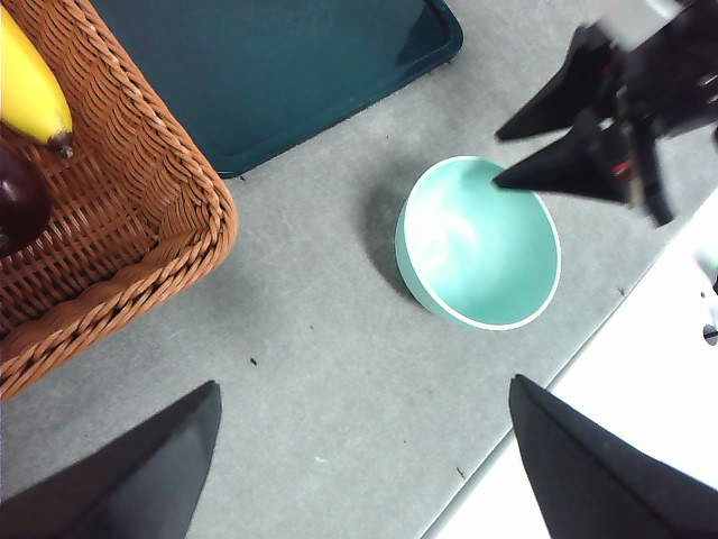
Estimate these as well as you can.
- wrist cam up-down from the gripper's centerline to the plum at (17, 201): 1.7 cm up
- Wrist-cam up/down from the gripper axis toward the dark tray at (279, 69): up
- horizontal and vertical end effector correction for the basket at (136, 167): 13.1 cm to the left; 2.4 cm up
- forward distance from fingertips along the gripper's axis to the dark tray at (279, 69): 29.3 cm
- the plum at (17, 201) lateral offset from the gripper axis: 16.4 cm to the left
